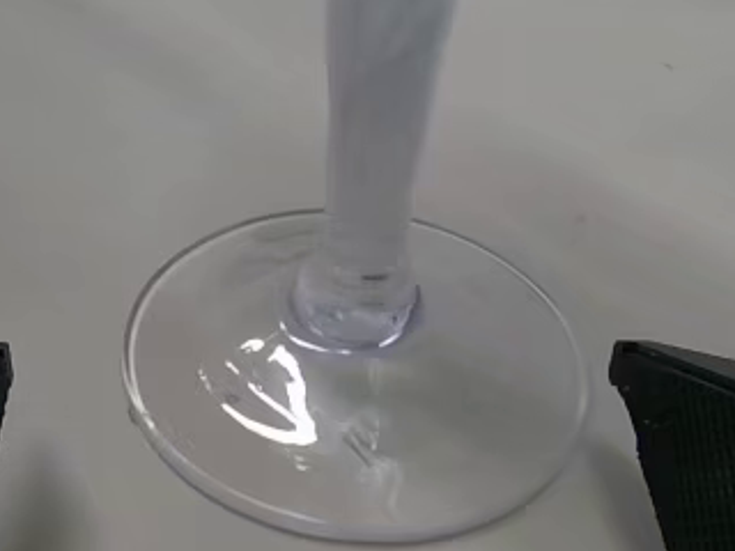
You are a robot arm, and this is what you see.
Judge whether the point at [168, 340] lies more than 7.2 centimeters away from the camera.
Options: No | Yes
Yes
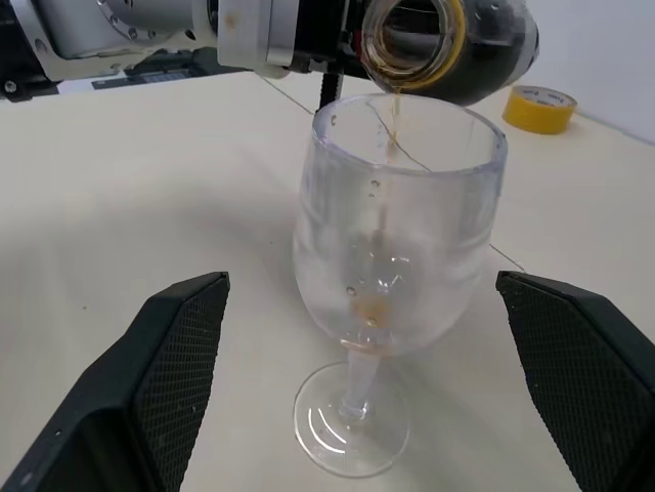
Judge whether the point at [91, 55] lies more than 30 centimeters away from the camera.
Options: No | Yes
No
